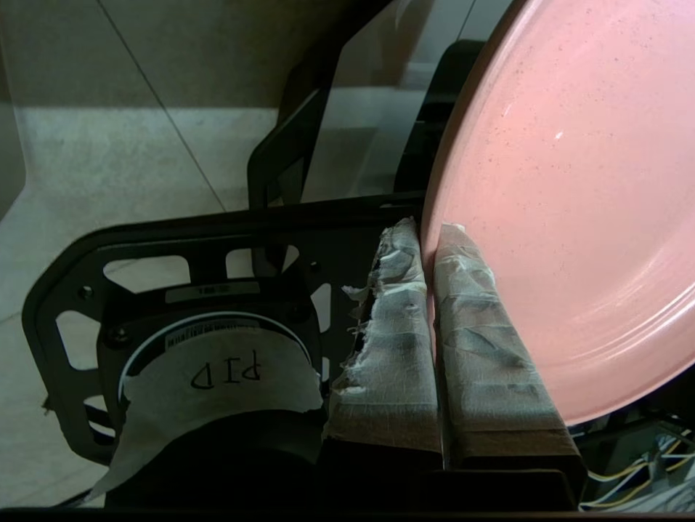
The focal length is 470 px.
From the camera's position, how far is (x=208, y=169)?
2.190 ft

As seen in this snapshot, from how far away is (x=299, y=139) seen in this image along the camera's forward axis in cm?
45.7

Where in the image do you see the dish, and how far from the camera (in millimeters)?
(632, 188), 180 millimeters

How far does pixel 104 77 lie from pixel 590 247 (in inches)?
23.02

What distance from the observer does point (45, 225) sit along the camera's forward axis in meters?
0.646

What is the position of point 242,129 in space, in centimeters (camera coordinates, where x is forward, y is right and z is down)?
(65.2, -14.1, -17.8)

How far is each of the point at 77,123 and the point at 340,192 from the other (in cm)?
35.2

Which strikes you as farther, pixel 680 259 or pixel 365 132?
pixel 365 132

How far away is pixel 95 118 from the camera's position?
59.7 cm

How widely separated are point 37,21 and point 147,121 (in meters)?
0.141

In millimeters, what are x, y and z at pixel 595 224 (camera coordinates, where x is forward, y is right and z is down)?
(184, 101, -15)

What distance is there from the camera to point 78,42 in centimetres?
55.2

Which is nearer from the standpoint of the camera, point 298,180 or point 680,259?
point 680,259

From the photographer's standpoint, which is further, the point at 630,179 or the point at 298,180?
the point at 298,180

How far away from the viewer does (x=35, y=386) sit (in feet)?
2.516

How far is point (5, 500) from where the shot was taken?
2.958 feet

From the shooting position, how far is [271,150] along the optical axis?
0.460 m

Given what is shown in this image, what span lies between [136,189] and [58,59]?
169 millimetres
